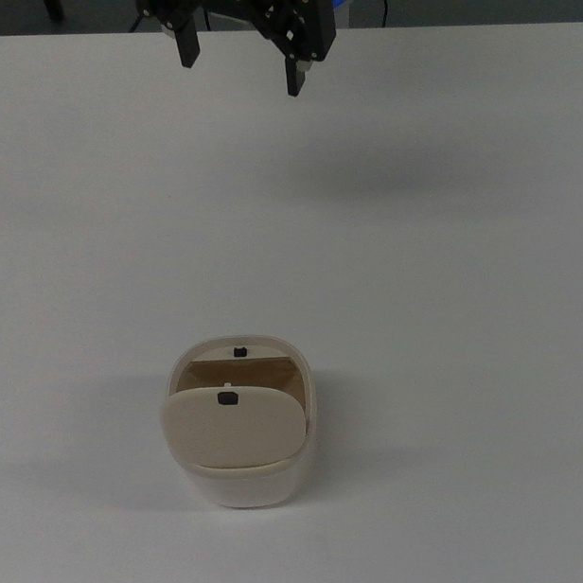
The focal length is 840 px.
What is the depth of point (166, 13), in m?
0.635
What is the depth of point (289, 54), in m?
0.621
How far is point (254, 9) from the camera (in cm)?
59.0
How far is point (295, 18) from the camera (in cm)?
61.8
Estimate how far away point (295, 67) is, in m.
0.638
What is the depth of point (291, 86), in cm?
65.1
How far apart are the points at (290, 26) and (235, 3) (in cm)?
5.2
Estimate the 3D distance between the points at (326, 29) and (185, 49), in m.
0.118
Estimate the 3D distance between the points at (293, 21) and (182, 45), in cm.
9.5
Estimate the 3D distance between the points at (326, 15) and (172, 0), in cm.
12.5
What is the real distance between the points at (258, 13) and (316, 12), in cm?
4.2
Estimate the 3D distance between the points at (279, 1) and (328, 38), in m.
0.044
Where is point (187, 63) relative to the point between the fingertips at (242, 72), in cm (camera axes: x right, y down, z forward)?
-4.3, -0.6, -0.3
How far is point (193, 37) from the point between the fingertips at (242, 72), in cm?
4.6
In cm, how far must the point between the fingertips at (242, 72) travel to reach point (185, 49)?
4.6
